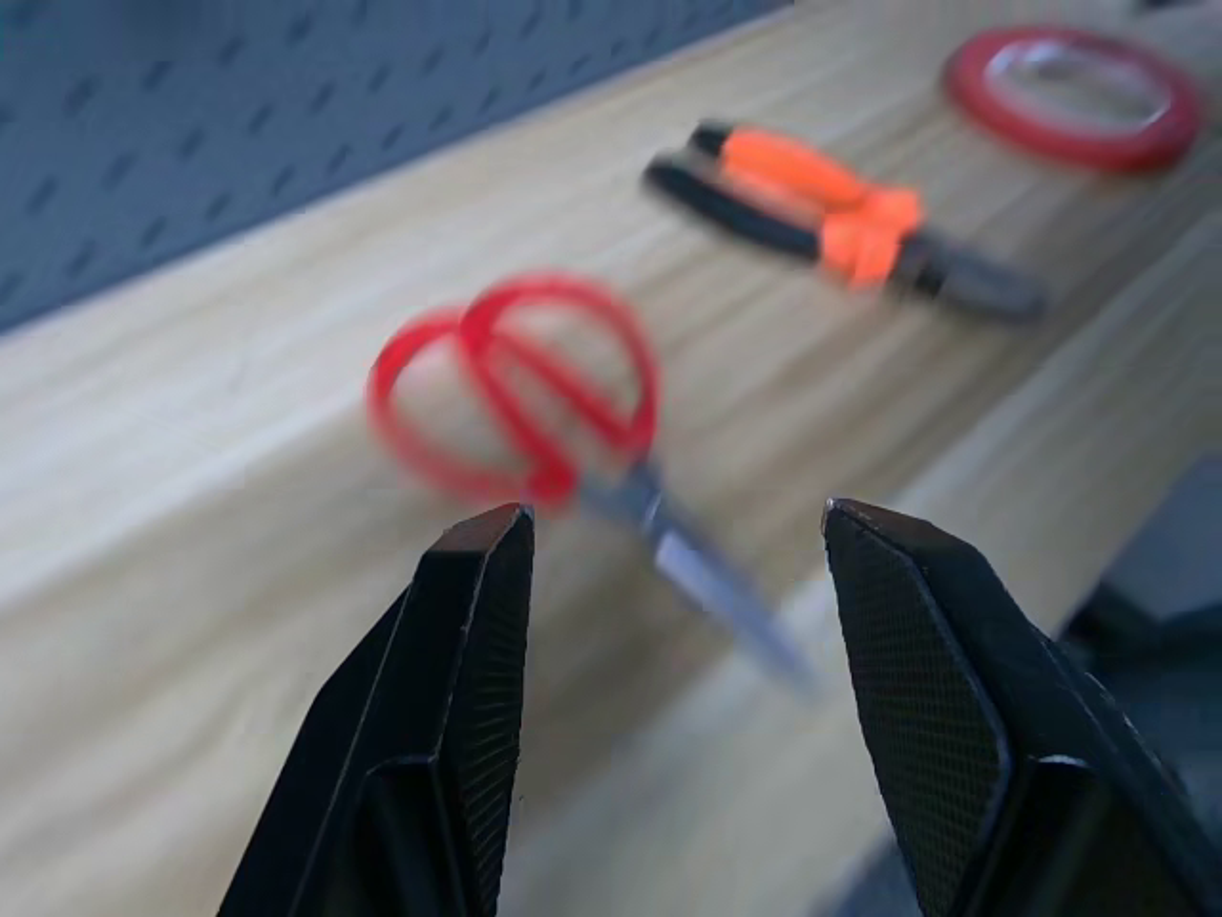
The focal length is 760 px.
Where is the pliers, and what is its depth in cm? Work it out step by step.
Pixel: (757, 182)
Edges: (681, 152), (1044, 307)
Size in pixels = sqrt((1044 - 681)^2 + (307 - 152)^2) = 395 px
True size ≈ 16.2 cm
Distance = focal length * true size / size in pixels = 760 * 16.2 / 395 = 31.2 cm
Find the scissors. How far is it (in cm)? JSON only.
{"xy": [634, 501], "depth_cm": 21.8}
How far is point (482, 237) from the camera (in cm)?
29.2
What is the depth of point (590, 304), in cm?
26.9
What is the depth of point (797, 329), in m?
0.265
